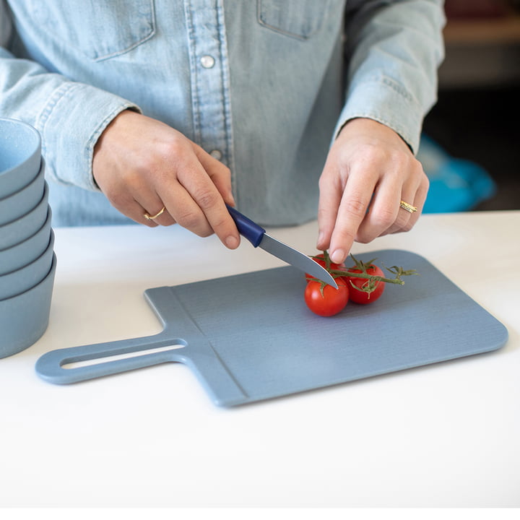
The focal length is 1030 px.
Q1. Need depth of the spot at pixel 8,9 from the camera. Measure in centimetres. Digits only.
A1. 105

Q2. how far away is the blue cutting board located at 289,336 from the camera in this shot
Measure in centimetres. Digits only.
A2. 90

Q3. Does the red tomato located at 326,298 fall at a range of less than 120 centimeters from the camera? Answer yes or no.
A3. Yes

